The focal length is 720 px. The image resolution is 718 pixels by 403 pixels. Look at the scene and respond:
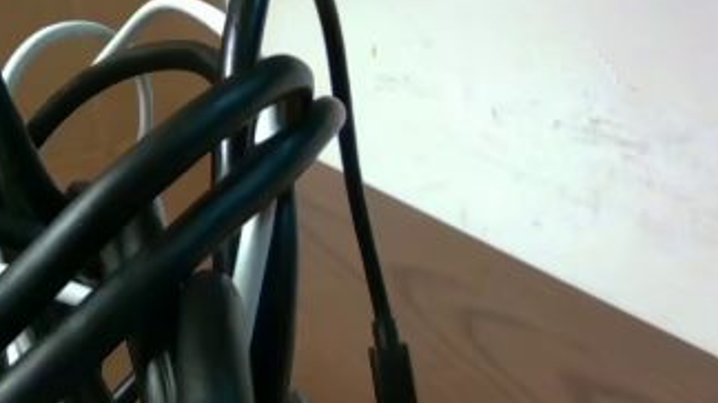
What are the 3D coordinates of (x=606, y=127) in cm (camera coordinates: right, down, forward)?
(18.6, -5.8, 60.4)

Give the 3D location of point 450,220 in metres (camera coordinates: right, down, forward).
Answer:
(0.091, 0.020, 0.789)

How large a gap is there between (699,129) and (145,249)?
20.89 inches

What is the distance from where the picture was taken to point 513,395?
0.545 meters

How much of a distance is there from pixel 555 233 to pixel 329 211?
9.86 inches

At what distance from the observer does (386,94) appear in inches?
32.18

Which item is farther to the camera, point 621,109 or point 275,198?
point 621,109

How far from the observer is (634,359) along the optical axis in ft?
1.908

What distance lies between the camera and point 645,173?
590 millimetres

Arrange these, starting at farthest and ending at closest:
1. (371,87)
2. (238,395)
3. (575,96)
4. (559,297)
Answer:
(371,87) → (559,297) → (575,96) → (238,395)

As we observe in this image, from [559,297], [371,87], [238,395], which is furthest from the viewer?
[371,87]

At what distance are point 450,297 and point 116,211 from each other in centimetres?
59.4

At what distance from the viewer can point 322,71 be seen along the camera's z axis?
907mm

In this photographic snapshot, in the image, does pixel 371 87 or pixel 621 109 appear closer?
pixel 621 109

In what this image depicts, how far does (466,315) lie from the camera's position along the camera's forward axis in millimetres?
636

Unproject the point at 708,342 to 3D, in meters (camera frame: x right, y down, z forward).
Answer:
(0.252, 0.104, 0.590)

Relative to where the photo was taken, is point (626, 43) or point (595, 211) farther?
point (595, 211)

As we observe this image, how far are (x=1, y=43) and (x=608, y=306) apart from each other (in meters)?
0.774

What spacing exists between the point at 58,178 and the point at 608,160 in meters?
0.709

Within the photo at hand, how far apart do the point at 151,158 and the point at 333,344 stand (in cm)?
52.8

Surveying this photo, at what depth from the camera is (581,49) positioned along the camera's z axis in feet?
1.974

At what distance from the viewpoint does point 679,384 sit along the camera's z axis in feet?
1.832

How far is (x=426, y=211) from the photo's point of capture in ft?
2.676
